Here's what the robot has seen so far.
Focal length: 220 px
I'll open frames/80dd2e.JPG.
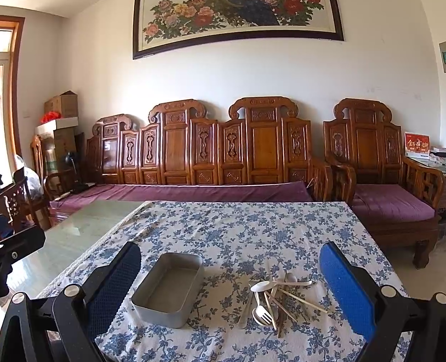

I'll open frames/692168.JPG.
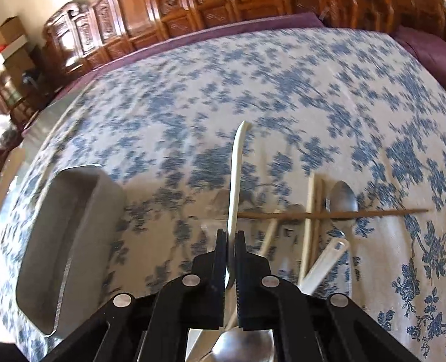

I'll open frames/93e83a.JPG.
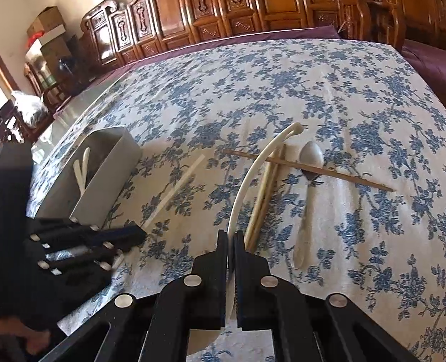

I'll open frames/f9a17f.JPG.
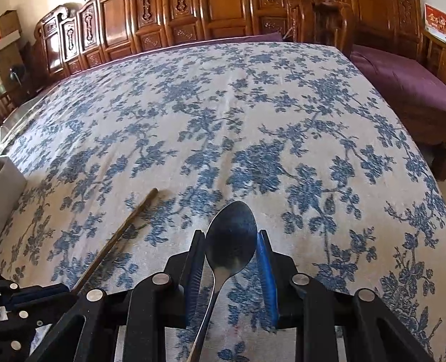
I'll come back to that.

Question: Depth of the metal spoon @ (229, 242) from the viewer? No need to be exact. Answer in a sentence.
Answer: I'd estimate 117mm.

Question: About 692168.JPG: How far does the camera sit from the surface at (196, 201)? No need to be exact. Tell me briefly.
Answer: Depth: 234mm.

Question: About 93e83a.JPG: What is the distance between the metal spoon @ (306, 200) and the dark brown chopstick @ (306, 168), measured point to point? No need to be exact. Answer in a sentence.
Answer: That's roughly 40mm.

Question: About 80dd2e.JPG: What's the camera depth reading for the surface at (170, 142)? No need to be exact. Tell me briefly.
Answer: 1780mm.

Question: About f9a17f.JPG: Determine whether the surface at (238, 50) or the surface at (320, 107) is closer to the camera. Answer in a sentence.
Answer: The closer one is the surface at (320, 107).

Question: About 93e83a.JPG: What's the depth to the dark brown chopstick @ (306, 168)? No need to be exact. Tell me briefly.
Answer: Maybe 237mm.

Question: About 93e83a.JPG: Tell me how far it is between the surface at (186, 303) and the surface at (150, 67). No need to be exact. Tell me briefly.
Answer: 845mm

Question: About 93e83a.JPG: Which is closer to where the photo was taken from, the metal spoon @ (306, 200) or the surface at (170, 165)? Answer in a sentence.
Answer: The metal spoon @ (306, 200) is nearer the lens.

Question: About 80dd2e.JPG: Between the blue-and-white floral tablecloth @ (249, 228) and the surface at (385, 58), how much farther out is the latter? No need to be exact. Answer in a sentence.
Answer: It's 461mm deeper.

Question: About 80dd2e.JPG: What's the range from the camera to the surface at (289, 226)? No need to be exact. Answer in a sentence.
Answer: It's about 781mm away.

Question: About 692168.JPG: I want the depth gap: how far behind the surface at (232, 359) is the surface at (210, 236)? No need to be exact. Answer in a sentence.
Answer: The surface at (210, 236) is 72mm farther back.

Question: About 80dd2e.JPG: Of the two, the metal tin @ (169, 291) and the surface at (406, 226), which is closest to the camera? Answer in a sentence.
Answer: The closer one is the metal tin @ (169, 291).

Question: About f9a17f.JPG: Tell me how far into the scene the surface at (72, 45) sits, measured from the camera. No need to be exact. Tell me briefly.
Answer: Somewhere near 1134mm.

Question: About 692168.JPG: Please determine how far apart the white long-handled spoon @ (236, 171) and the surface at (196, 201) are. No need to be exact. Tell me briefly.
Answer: Close to 113mm.

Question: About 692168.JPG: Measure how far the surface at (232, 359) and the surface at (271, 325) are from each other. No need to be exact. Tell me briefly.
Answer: Somewhere around 116mm.

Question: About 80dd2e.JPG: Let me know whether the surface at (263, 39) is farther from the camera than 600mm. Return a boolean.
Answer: True

